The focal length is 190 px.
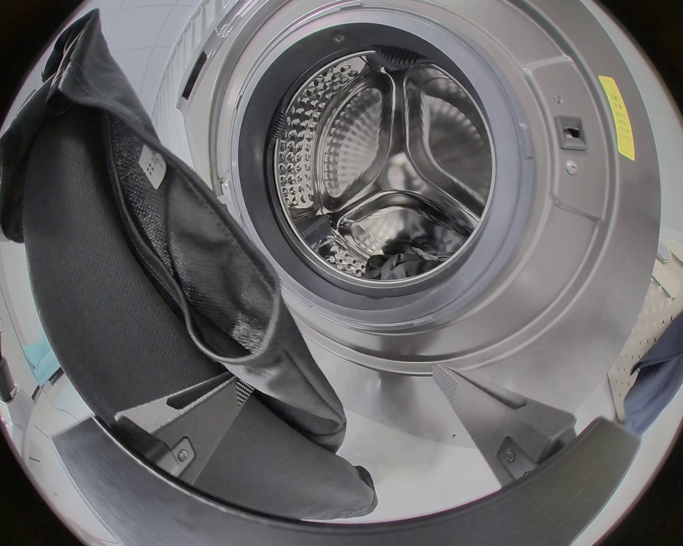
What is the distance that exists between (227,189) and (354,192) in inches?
11.86

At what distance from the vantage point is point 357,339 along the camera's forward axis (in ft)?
0.801

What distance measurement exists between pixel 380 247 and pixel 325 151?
0.309m

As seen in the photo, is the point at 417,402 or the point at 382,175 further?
the point at 382,175

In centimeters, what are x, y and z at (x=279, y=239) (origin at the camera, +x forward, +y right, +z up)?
(28.2, -10.0, 5.3)

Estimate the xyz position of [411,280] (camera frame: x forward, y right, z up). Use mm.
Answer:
(234, 91, -10)

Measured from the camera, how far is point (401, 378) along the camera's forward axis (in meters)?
0.221

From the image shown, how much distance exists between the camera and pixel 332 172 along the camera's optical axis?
471mm

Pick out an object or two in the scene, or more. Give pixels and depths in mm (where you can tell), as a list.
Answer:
- dark garment (142, 284)
- drum (370, 143): 369 mm
- washing machine (568, 235)

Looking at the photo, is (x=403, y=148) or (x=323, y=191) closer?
(x=403, y=148)

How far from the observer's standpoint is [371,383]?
0.875 ft

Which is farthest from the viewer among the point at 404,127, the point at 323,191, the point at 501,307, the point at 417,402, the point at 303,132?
the point at 323,191

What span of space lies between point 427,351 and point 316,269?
7.91 inches

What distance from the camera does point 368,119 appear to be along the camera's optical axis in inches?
13.65

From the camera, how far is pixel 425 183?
1.131 feet

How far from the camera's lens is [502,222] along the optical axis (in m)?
0.095

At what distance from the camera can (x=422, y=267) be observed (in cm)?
32.7

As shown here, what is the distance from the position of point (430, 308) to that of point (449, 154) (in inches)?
13.16
